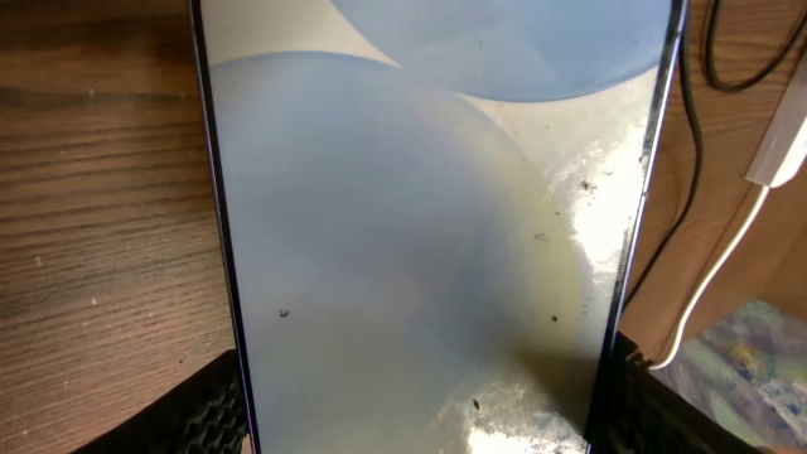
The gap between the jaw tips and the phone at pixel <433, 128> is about 5.8cm.
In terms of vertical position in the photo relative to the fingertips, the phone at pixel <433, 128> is further up.
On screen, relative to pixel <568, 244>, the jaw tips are lower.
